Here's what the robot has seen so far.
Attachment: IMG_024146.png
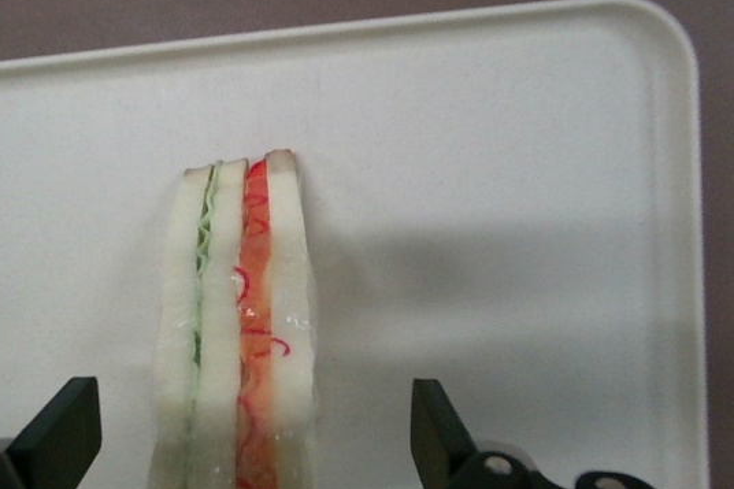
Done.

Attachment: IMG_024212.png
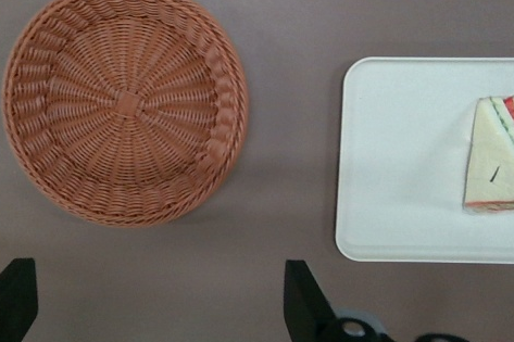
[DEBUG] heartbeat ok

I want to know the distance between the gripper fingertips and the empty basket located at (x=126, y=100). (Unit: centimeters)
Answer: About 38.8 centimetres straight-line.
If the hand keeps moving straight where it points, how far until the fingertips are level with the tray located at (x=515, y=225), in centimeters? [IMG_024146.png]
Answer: Approx. 6.8 centimetres.
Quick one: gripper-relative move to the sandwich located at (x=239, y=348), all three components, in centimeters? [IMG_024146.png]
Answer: 0.5 centimetres to the left, 1.6 centimetres up and 0.8 centimetres back from the fingertips.
